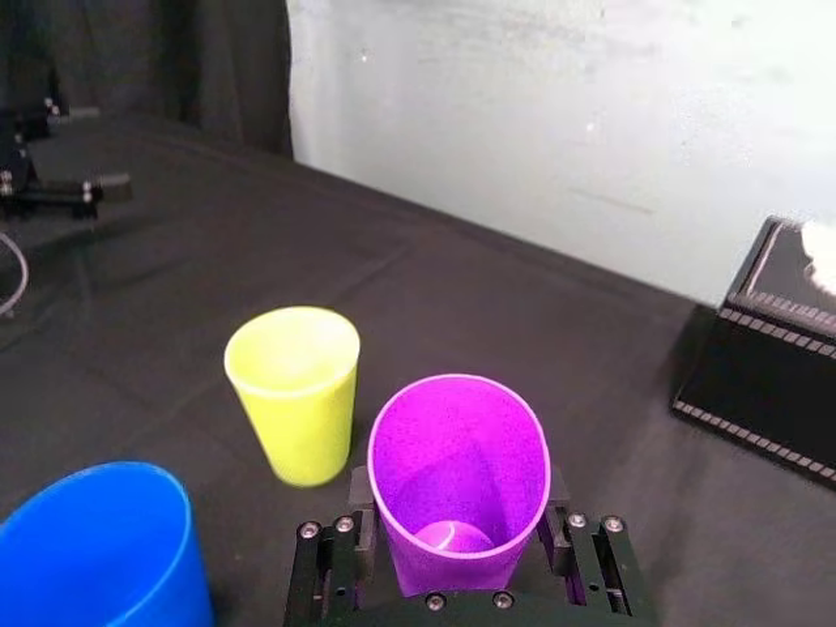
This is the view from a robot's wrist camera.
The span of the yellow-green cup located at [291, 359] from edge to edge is 2.2 inches.
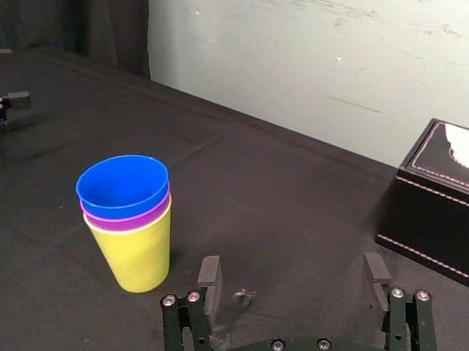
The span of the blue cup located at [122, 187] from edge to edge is 2.5 inches.
